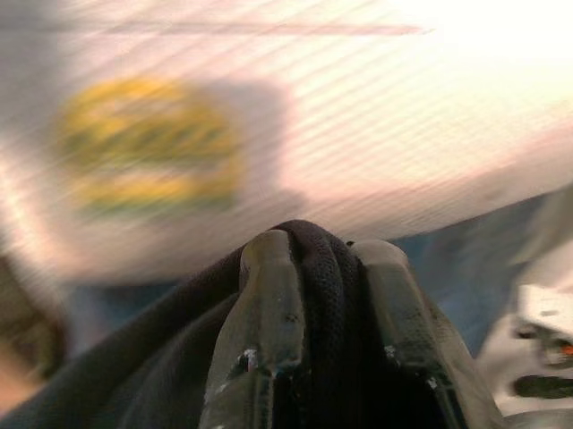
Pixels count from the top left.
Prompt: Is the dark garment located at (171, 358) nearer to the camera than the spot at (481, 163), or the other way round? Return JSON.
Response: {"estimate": "dark garment located at (171, 358)"}

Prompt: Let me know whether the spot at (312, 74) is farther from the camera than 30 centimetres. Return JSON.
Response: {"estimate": false}

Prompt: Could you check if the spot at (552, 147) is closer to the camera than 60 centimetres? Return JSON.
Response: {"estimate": true}

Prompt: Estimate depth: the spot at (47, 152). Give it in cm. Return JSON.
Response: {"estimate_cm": 15.0}

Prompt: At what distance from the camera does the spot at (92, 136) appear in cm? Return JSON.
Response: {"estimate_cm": 14.9}

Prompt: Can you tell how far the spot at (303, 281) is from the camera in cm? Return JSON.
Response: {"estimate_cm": 7.3}

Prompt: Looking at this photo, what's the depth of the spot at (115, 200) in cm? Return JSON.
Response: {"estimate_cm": 17.5}

